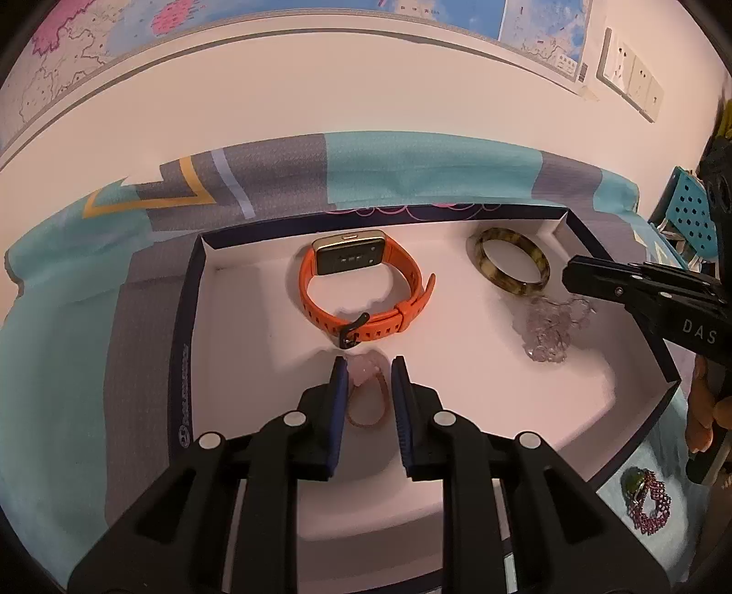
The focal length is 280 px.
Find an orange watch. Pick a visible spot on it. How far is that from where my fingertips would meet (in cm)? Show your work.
Where the fingertips would meet: at (367, 367), depth: about 13.1 cm
Orange watch: at (344, 252), depth: about 15.5 cm
Ahead = object depth - fingertip depth = 15.5 - 13.1 = 2.4 cm
Right of the fingertips: about -1.3 cm
Down from the fingertips: about -5.8 cm
Distance = sqrt(ahead^2 + right^2 + down^2) = sqrt(2.4^2 + (-1.3)^2 + (-5.8)^2) = 6.4 cm
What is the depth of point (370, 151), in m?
0.216
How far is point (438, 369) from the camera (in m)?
0.135
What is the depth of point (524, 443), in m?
0.063
